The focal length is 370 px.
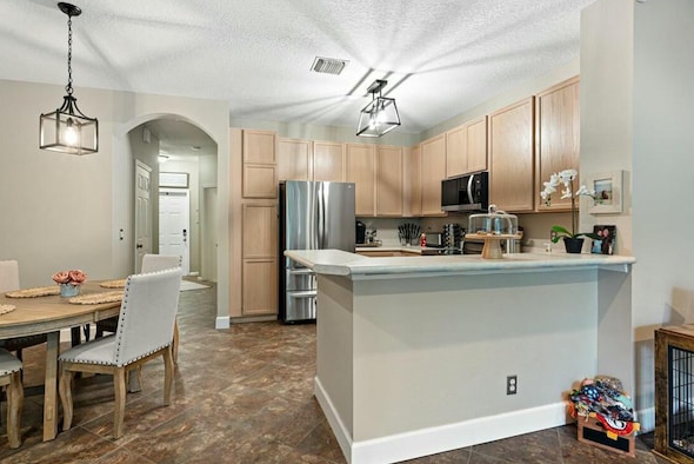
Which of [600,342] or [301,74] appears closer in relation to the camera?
[600,342]

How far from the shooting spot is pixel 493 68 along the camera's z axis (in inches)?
136

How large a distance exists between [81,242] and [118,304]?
2085 mm

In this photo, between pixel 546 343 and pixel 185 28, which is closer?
pixel 546 343

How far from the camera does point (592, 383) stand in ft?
7.22

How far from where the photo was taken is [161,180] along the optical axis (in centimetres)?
847

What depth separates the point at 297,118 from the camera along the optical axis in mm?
5032

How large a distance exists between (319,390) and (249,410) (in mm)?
477

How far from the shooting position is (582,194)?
2.36m

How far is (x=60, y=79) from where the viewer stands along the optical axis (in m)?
3.67

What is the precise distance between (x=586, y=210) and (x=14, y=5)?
404cm

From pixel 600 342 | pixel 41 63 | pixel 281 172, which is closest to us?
pixel 600 342

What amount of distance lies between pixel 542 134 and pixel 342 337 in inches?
98.5

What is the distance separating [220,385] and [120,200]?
2618 mm

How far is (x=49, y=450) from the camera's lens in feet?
6.57

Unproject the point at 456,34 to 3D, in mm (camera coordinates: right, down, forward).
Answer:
(831, -1490, 2805)

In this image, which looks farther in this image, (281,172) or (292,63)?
(281,172)

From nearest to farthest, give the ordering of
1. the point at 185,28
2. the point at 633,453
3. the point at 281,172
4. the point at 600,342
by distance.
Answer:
the point at 633,453 → the point at 600,342 → the point at 185,28 → the point at 281,172

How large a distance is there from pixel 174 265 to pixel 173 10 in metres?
2.07

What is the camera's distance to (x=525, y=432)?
7.05 feet

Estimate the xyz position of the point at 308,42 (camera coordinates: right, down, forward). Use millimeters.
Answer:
(-307, -1508, 2954)

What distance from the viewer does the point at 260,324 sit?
4.61m

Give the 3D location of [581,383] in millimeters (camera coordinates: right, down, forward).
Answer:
(1449, 934, 2278)
